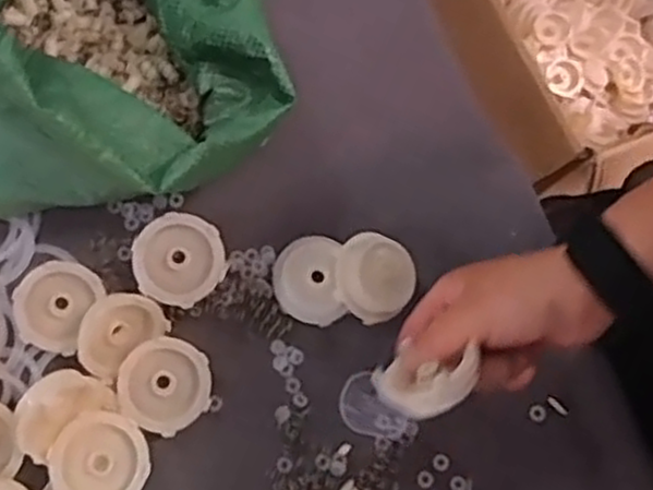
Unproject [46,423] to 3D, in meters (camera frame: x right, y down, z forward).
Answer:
(-0.160, 0.102, 0.455)

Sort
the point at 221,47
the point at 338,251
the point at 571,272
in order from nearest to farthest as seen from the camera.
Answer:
the point at 571,272 → the point at 221,47 → the point at 338,251

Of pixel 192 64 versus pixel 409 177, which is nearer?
pixel 192 64

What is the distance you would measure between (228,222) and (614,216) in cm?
22.8

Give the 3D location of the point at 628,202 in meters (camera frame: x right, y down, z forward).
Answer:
(0.143, -0.021, 0.395)

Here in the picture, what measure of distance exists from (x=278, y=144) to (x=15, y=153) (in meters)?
0.161

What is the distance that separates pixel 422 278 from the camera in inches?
20.24

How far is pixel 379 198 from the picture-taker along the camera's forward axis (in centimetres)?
52.2

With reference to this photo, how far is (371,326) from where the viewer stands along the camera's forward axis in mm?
506

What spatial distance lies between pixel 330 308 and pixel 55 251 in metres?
0.178

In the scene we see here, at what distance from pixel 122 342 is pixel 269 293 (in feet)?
0.315

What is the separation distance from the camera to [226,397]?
0.501 metres

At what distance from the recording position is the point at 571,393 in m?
0.523

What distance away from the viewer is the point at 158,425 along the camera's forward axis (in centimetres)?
47.7

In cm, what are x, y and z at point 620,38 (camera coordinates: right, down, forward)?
(43.1, -30.5, 120.5)

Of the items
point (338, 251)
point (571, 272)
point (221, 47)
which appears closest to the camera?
point (571, 272)

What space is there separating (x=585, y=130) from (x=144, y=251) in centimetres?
84.6

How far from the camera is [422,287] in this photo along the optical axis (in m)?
0.510

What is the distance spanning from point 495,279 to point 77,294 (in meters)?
0.249

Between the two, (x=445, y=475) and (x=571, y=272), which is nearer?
(x=571, y=272)

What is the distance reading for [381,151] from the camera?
526mm

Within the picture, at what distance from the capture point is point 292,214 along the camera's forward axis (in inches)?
20.24
